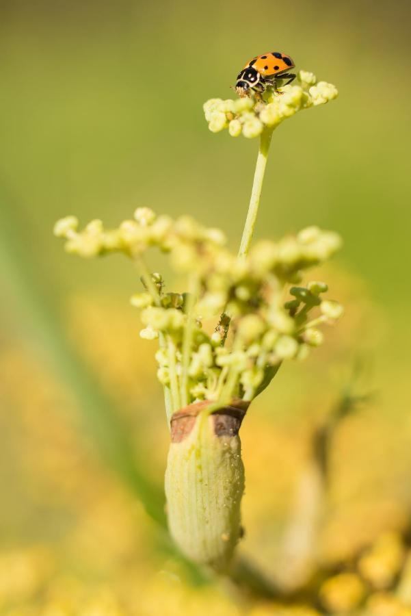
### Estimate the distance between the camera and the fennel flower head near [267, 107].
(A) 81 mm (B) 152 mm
(A)

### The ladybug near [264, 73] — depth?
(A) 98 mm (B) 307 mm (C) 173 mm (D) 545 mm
(A)

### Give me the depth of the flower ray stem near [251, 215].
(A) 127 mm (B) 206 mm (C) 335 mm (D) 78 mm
(D)

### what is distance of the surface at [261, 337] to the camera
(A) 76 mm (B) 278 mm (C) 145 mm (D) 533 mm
(A)

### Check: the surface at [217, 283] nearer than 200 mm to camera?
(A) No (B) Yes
(B)

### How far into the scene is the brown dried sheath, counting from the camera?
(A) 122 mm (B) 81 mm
(B)

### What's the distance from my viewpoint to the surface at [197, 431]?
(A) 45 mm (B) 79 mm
(B)

